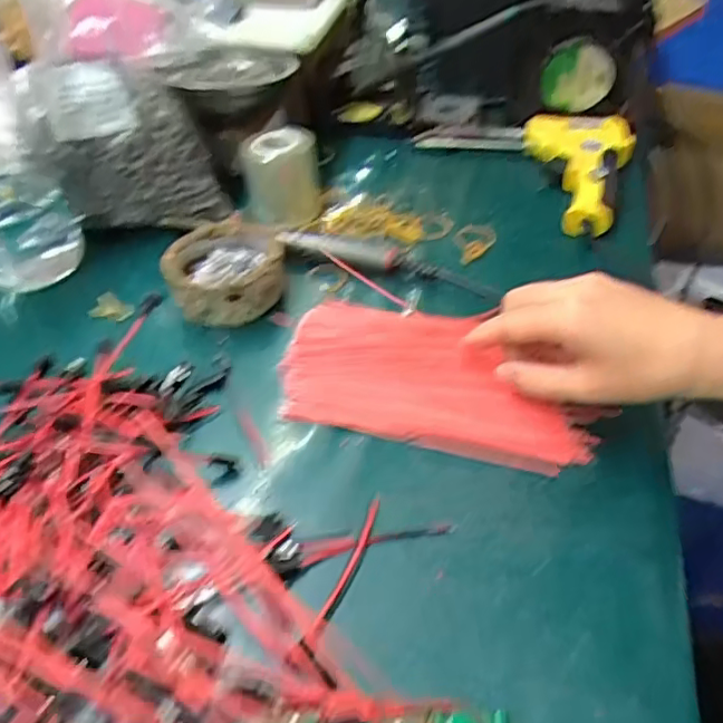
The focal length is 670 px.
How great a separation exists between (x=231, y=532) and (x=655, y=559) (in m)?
0.225

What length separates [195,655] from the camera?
31.0cm

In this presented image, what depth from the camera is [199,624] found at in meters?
0.323

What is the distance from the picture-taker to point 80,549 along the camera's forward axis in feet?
1.085

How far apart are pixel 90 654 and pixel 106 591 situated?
0.090ft

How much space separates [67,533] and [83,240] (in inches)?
12.09

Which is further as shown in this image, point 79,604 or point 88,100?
point 88,100

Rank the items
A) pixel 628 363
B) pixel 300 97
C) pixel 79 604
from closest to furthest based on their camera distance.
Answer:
pixel 79 604
pixel 628 363
pixel 300 97

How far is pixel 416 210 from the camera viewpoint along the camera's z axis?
0.584 metres

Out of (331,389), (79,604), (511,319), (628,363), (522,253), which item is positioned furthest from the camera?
(522,253)

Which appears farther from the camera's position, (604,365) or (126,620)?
(604,365)

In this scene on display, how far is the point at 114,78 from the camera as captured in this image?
1.552ft

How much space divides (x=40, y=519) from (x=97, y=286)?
277 mm

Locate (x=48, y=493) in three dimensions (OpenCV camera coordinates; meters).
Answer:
(-0.161, 0.068, 0.344)

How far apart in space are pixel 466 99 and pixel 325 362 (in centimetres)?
38.6

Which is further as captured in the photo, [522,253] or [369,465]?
[522,253]

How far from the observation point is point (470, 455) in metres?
0.399

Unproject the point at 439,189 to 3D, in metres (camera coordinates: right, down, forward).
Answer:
(0.072, -0.160, 0.618)

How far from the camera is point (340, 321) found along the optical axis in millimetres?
471

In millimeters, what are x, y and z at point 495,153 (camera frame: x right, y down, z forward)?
(131, -203, 650)

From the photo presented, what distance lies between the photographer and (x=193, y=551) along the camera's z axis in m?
0.351

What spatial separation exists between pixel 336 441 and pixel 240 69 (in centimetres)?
42.1

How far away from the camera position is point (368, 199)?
58.9cm
